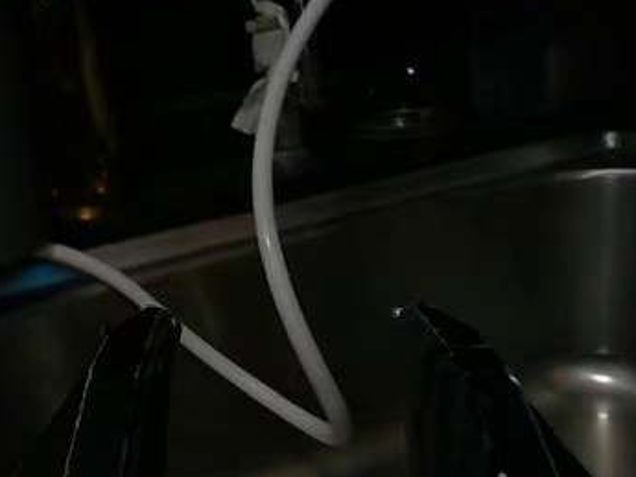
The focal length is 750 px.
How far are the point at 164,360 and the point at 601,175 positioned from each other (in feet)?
1.810

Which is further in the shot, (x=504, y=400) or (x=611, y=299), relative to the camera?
(x=611, y=299)

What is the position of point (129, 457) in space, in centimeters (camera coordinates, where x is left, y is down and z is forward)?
(1.8, 2.1, 7.1)

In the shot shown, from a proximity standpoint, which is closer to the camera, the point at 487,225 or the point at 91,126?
the point at 91,126

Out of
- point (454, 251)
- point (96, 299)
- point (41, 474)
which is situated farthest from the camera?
point (454, 251)

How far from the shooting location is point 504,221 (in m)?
0.579

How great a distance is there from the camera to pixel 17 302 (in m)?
0.442

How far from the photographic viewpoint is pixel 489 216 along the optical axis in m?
0.574

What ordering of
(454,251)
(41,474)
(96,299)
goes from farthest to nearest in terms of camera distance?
(454,251) → (96,299) → (41,474)

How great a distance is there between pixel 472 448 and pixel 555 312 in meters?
0.556

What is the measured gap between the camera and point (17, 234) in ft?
1.389

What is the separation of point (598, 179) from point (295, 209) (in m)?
0.234

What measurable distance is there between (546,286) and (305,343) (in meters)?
0.298

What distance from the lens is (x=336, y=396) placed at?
380 millimetres

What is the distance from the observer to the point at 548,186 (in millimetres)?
587

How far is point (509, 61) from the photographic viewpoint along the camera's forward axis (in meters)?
0.642

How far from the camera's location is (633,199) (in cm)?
58.3

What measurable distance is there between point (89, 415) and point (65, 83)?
42.8 cm

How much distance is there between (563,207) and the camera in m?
0.592

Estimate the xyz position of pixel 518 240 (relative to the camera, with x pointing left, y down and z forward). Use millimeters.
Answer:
(-149, 1, 587)

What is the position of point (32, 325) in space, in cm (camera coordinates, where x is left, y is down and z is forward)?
(17.0, 5.1, 43.1)

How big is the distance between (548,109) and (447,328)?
583 millimetres

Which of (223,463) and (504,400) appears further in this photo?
(223,463)
